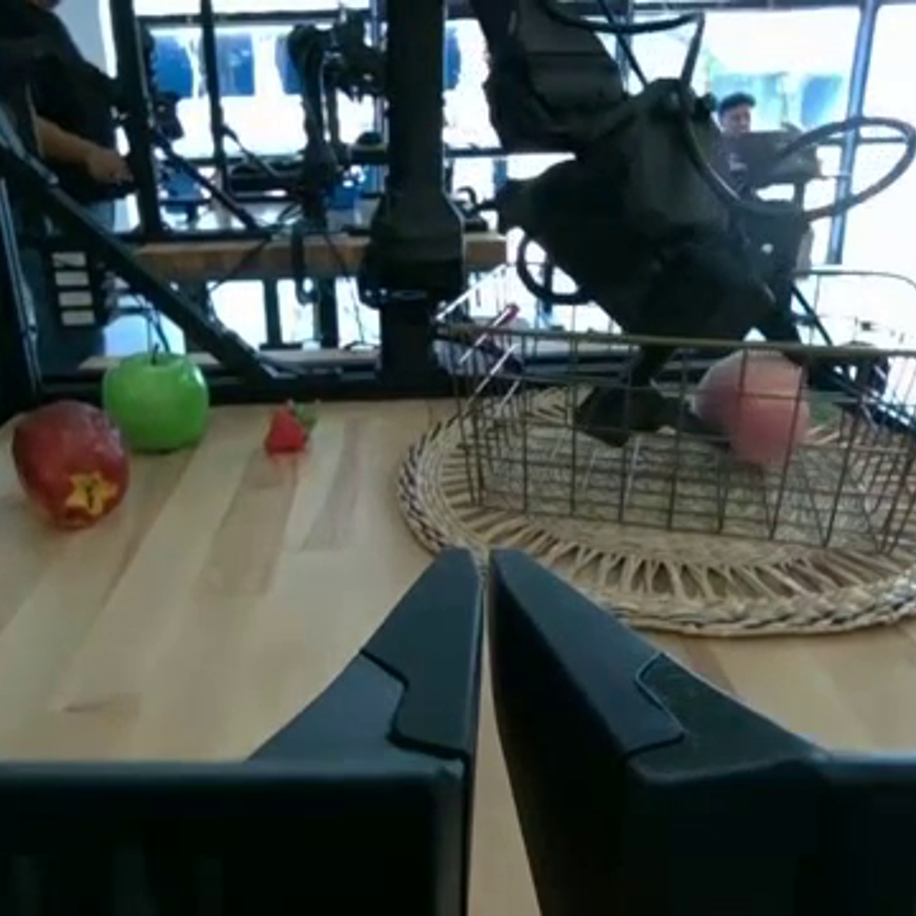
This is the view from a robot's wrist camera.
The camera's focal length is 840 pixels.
The real width of the green apple @ [156, 393] is roughly 8 centimeters.
To grasp the red apple @ [72, 461], the gripper must open about 6 centimeters.
Comparing the red apple @ [72, 461] with the green apple @ [156, 393], the nearer to the camera is the red apple.
The distance separating the green apple @ [156, 393] and the red apple @ [72, 461] is roughly 12 centimeters.
